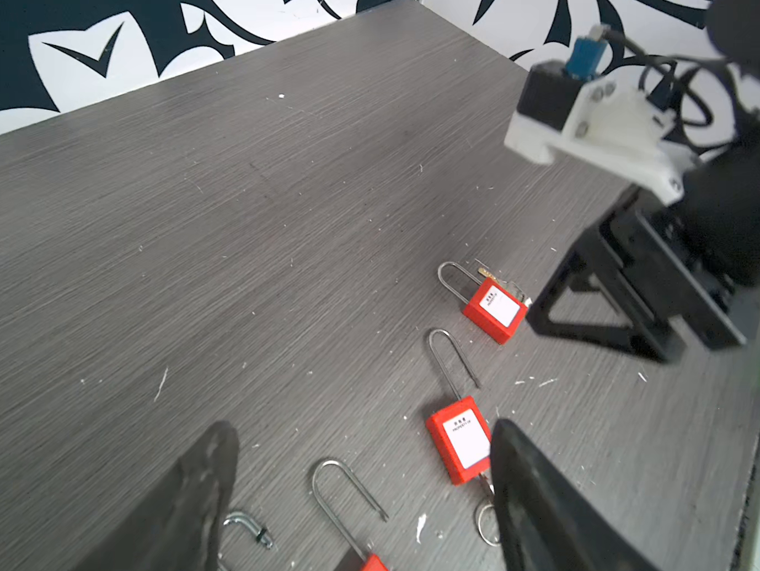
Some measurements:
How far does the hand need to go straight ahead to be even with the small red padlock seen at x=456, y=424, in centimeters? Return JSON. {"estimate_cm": 12.7}
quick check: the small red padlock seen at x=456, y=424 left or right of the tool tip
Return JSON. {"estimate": "right"}
